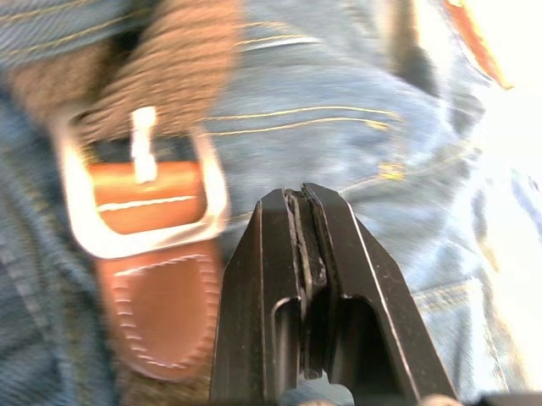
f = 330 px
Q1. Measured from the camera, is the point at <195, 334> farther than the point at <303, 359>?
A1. Yes.

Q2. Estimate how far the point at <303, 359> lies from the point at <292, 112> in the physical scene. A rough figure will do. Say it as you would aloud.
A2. Five inches.

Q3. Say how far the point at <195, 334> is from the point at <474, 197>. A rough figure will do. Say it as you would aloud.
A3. Nine inches.

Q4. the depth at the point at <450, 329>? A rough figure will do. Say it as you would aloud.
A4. Seven inches.

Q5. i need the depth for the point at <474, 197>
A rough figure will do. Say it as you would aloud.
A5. Ten inches.

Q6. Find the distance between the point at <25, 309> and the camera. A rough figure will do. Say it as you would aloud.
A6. Three inches.

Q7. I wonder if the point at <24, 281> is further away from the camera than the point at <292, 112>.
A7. No.

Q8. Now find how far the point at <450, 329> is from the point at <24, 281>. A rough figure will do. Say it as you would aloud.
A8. Eight inches.

